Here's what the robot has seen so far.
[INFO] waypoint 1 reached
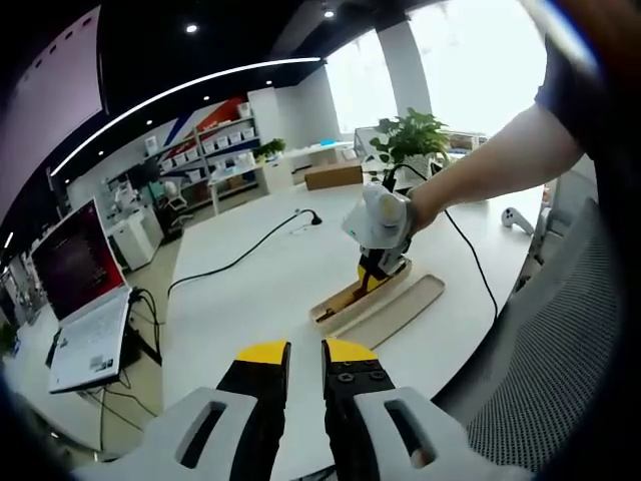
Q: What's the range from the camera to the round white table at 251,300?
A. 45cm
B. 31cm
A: A
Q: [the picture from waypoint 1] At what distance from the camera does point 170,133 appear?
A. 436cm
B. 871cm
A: A
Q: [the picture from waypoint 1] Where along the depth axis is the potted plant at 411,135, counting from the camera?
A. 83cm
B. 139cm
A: A
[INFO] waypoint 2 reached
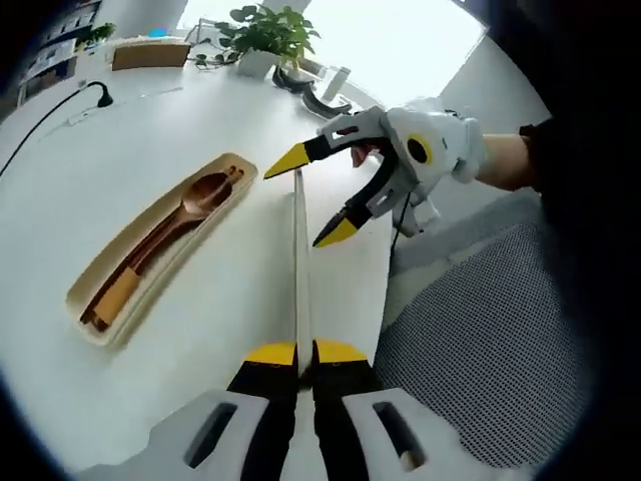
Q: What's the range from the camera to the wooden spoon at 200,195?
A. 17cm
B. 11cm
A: A
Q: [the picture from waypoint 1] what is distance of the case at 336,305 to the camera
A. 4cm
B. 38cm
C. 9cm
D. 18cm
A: B
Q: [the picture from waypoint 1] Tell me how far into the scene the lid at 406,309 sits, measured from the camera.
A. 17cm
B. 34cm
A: B
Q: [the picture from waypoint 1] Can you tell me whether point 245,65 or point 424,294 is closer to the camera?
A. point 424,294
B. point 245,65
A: A
